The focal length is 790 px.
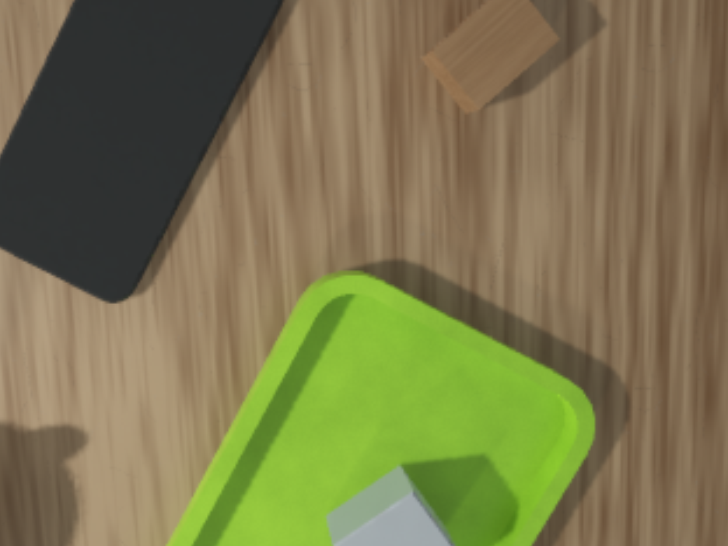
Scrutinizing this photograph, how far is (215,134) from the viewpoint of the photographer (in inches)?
13.41

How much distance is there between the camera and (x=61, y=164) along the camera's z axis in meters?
0.33

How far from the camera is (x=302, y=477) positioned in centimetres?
36.6

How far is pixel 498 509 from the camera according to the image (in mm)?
382

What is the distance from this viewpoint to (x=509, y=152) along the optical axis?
0.36 m

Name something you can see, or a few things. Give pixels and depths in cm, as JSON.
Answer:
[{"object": "tray", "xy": [316, 451], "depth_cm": 36.5}, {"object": "phone", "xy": [129, 101], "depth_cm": 32.8}, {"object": "block", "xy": [390, 540], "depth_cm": 34.1}]
